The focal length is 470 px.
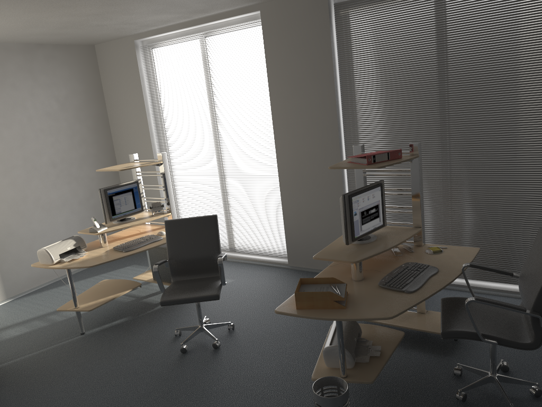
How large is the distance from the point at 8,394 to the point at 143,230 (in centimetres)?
207

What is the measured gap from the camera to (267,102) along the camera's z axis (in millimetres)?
5323

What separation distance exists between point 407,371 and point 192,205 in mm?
3821

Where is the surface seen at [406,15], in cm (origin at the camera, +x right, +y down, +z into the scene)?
(123, -172, 428)

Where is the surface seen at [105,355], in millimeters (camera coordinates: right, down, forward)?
(-1458, 1333, 4125)

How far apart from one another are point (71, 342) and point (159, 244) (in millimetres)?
1212

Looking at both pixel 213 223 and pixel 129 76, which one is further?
pixel 129 76

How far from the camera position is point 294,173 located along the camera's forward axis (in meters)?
5.29

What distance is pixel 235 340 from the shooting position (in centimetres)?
412

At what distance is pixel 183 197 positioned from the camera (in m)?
6.45

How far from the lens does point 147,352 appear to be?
410cm

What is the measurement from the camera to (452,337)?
2.85m

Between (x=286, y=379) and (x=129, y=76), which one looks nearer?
(x=286, y=379)

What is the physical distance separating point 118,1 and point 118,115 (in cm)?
271

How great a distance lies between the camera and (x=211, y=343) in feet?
13.5

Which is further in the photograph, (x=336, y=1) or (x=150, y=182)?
(x=150, y=182)

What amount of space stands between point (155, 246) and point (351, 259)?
2.20 metres

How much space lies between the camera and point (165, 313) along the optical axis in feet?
15.8

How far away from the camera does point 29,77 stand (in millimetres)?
5792

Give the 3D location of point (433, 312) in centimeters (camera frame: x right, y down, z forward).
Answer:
(135, 91, 392)

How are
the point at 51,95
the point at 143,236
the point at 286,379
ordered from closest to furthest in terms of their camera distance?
the point at 286,379
the point at 143,236
the point at 51,95

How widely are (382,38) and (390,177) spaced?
1.34m

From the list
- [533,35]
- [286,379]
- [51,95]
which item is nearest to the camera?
[286,379]
